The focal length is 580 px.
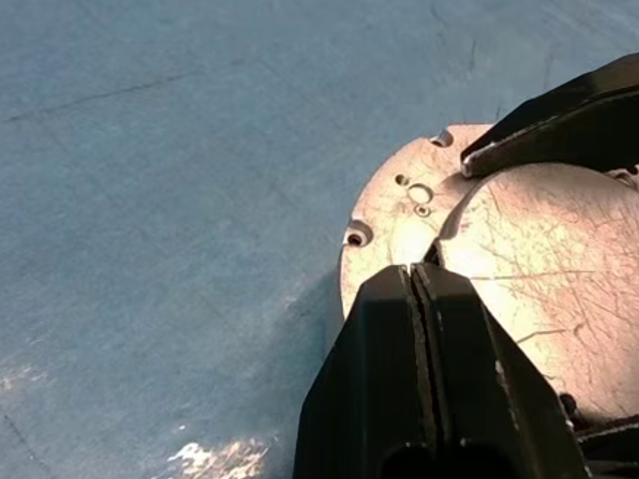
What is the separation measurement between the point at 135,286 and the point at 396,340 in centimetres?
8.2

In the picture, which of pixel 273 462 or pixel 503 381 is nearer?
pixel 503 381

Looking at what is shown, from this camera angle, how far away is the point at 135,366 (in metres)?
0.13

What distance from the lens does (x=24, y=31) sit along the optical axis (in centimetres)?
17.9

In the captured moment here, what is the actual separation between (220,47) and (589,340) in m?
0.15

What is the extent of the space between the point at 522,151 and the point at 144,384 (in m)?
0.09

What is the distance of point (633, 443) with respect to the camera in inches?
3.38

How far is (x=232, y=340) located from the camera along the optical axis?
5.28 inches

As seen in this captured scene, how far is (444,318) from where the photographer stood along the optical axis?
0.08 m

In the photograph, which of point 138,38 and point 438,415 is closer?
point 438,415

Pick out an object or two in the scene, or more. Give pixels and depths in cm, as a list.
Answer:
- lid (575, 274): 10.4 cm

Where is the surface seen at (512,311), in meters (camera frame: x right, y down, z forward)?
(0.034, 0.013, 0.100)

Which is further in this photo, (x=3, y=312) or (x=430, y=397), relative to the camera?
(x=3, y=312)

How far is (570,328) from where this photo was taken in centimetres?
9.8

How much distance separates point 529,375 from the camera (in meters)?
0.07

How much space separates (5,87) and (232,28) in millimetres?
72

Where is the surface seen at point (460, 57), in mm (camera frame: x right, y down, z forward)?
(53, -67, 208)

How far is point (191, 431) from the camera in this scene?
122 millimetres
